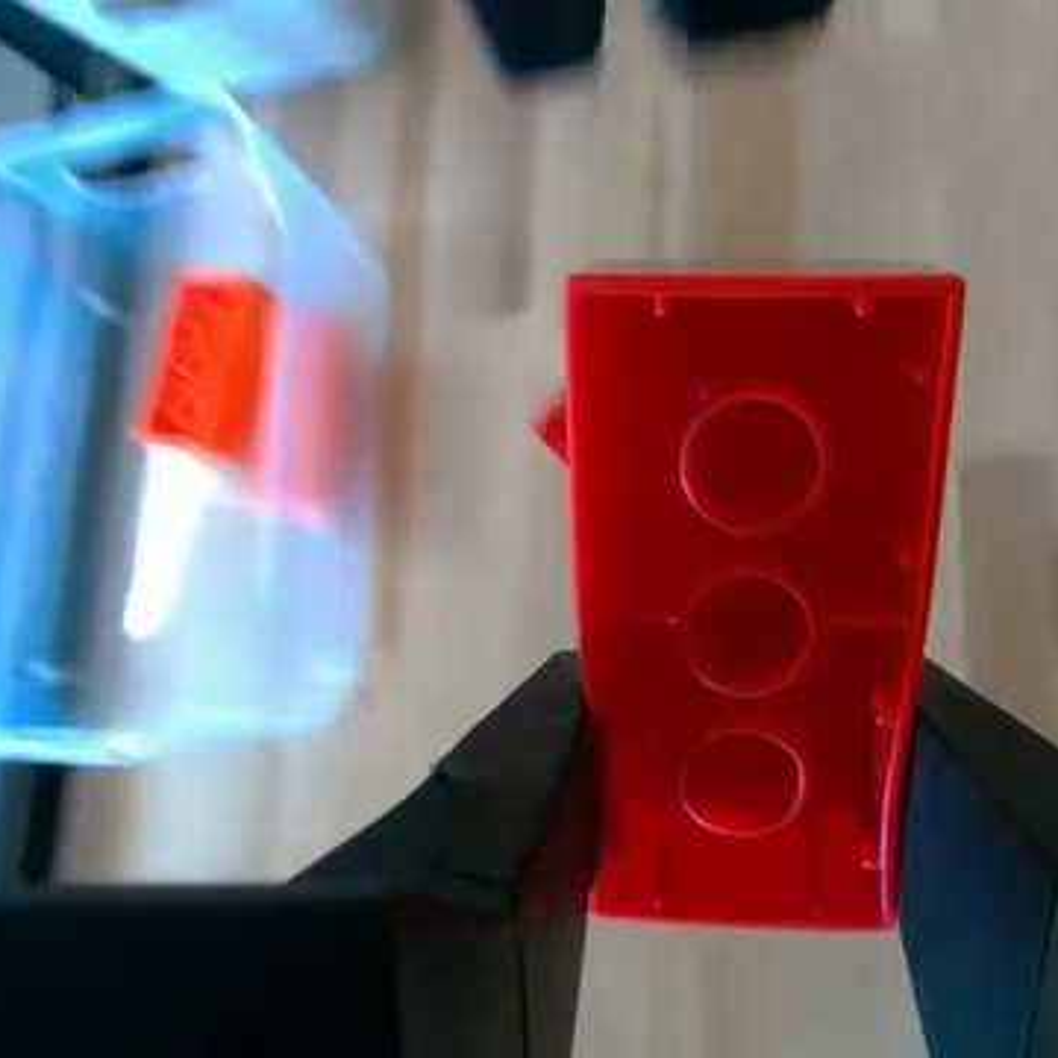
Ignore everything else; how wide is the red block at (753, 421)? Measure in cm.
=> About 3.1 centimetres
